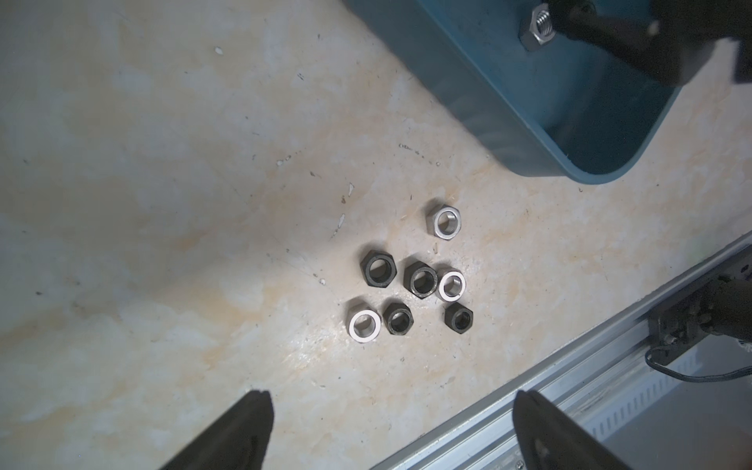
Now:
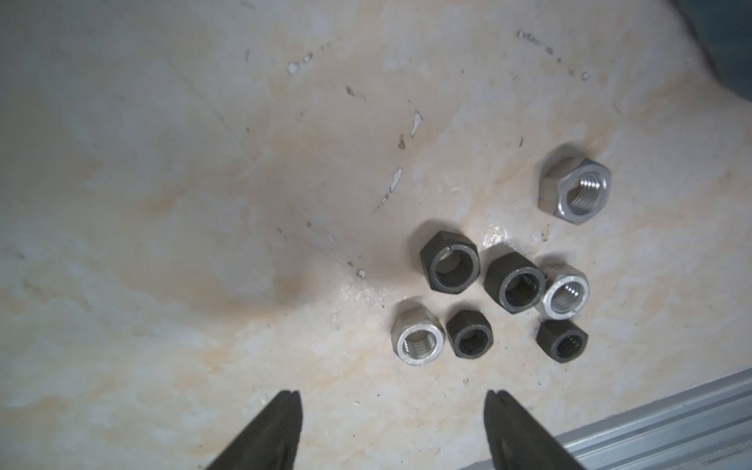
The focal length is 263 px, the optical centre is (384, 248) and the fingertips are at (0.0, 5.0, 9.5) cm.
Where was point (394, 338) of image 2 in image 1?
[347, 327]
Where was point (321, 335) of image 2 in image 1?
[295, 329]
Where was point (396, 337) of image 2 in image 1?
[348, 326]
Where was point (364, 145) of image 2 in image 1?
[321, 201]
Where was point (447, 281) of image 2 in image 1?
[378, 279]
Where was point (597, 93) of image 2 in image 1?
[446, 171]
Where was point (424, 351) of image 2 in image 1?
[369, 335]
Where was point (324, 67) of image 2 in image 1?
[297, 162]
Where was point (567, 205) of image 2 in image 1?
[440, 229]
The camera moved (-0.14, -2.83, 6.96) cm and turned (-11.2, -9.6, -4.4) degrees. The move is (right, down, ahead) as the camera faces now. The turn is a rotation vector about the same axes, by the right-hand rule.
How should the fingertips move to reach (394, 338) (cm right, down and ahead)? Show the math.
Same point in image 1: (347, 327)
Lens distortion: small
Without the rotation = (347, 327) rotated by (11.2, 9.6, 4.4) degrees = (388, 272)
Shift in y = 272 - 338 = -66 px
Pixels from centre = 272 - 248 = 24 px
Depth = (focal length · move down - pixels from centre · move ahead) / shift = (263 · (-2.83) - 24 · 6.96) / (-66) = (-744.29 - 167.04) / (-66) = -911.33 / (-66) = 13.8 cm
Right of the camera ≈ 0.5 cm
Down from the camera ≈ 4.4 cm
From the fingertips = (right, down, depth) - fingertips = (0.5, 4.4, 13.8) - (0.0, 5.0, 9.5) = (0.5, -0.6, 4.3) cm
Between the fingers? no
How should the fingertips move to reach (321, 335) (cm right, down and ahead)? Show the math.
Same point in image 1: (295, 329)
Lens distortion: small
Without the rotation = (295, 329) rotated by (11.2, 9.6, 4.4) degrees = (341, 268)
Shift in y = 268 - 335 = -67 px
Pixels from centre = 268 - 248 = 20 px
Depth = (focal length · move down - pixels from centre · move ahead) / shift = (263 · (-2.83) - 20 · 6.96) / (-67) = (-744.29 - 139.2) / (-67) = -883.49 / (-67) = 13.2 cm
Right of the camera ≈ -3.2 cm
Down from the camera ≈ 4.1 cm
From the fingertips = (right, down, depth) - fingertips = (-3.2, 4.1, 13.2) - (0.0, 5.0, 9.5) = (-3.2, -0.9, 3.7) cm
Between the fingers? no
